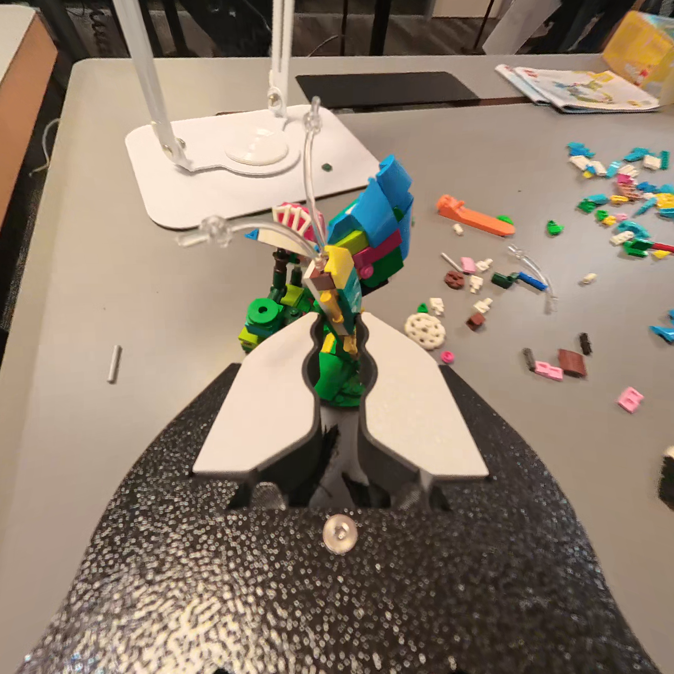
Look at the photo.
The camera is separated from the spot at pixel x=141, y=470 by 2.5 inches.
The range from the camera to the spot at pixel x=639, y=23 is 19.1 inches.
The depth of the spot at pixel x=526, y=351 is 7.8 inches.
